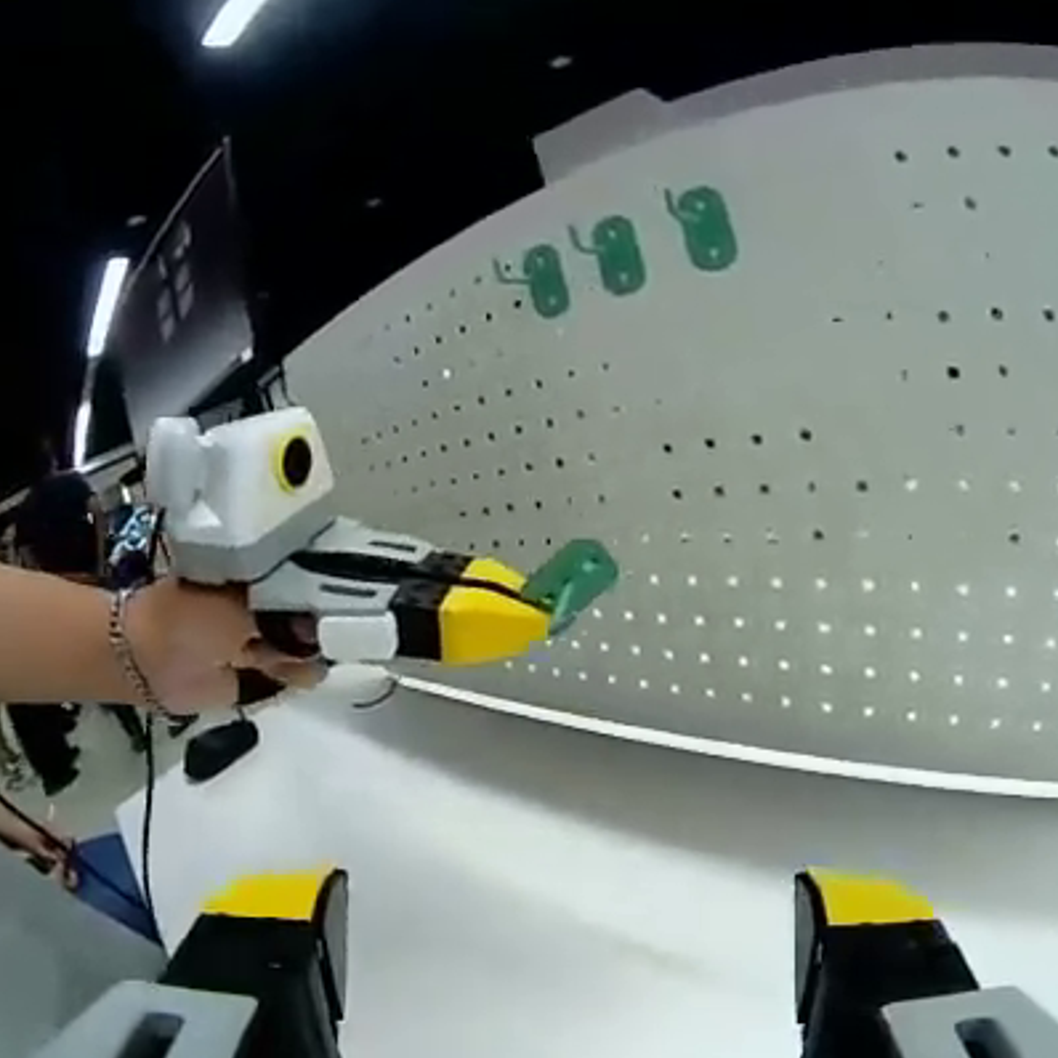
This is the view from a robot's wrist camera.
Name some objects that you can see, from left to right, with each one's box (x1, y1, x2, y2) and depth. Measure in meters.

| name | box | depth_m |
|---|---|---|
| black monitor | [106, 144, 253, 447] | 0.638 |
| black computer mouse | [183, 718, 261, 782] | 0.496 |

